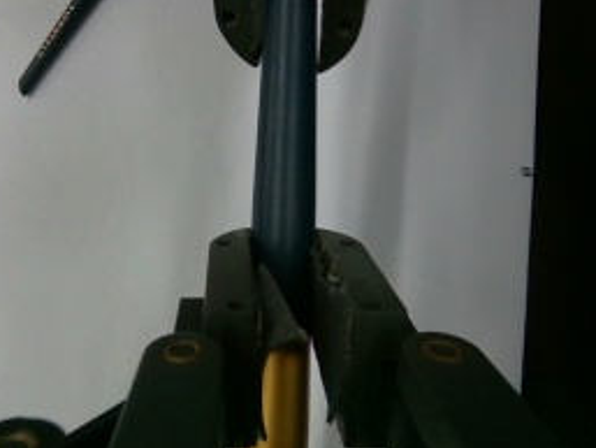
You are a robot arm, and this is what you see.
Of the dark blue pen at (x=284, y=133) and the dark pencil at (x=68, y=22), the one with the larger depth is the dark pencil.
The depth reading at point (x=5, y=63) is 18.7 cm.
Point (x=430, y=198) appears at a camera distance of 16.2 cm.
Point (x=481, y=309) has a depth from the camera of 15.5 cm.
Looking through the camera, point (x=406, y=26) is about 17.3 cm away.
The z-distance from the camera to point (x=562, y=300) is 17.5 cm.
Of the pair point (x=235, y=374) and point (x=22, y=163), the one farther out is point (x=22, y=163).
